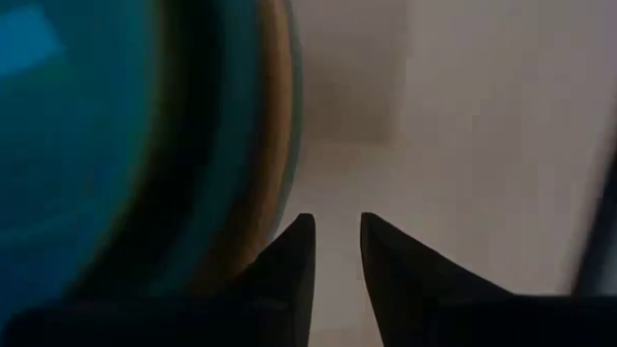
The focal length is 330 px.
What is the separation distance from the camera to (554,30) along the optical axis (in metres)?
0.168

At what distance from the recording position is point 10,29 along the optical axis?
0.149 metres

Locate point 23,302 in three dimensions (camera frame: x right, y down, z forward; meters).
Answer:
(-0.152, 0.068, 0.176)

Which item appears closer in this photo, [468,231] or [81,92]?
[81,92]

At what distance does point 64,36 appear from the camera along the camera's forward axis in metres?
0.151

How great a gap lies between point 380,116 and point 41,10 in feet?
0.541

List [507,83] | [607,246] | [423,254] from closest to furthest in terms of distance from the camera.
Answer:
[423,254], [507,83], [607,246]

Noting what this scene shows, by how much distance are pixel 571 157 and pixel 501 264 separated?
7.3 cm

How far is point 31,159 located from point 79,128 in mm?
29

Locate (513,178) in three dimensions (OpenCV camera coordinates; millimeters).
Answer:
(116, 3, 187)

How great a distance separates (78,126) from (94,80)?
0.024 metres

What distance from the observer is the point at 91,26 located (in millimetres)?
151

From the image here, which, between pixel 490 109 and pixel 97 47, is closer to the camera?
pixel 97 47

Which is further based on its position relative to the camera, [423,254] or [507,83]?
[507,83]

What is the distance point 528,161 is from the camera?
18.5 cm

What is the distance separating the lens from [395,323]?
2.99 inches

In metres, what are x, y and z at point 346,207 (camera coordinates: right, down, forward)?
(0.021, 0.019, 0.183)

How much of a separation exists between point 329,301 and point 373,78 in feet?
0.419

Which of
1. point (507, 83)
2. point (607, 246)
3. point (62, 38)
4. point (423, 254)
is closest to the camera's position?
point (423, 254)

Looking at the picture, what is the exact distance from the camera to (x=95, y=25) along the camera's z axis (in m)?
0.151

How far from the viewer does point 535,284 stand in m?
0.206

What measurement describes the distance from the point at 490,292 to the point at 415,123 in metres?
0.126

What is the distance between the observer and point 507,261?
0.200 meters
